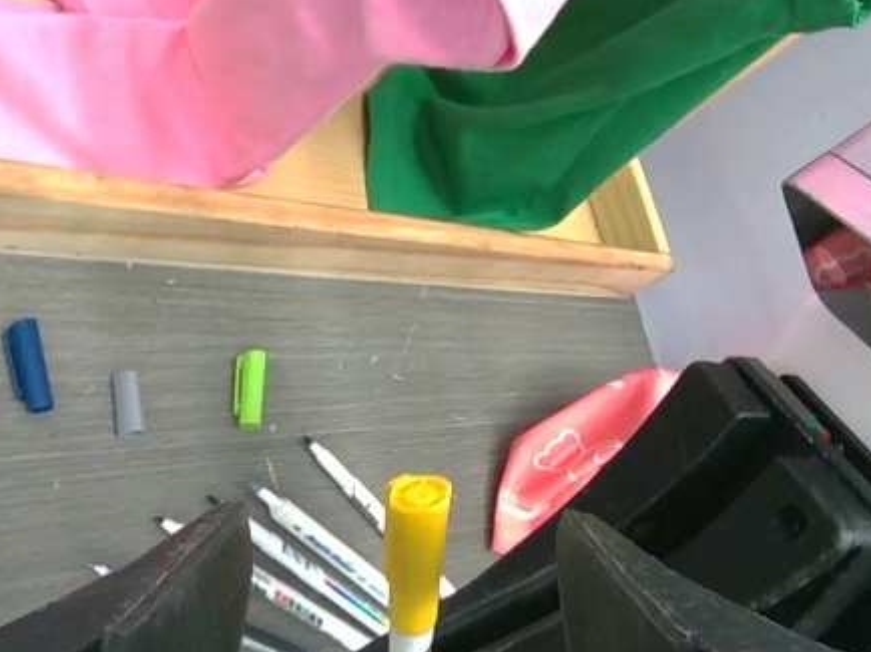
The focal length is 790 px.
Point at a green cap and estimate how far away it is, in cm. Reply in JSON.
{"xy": [249, 364], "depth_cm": 40.8}
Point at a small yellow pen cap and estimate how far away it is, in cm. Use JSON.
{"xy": [420, 502], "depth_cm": 15.3}
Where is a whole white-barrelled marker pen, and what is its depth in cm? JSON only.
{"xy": [314, 534], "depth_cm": 40.0}
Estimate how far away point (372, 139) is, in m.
0.512
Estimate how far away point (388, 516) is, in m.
0.157
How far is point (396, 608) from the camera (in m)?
0.173
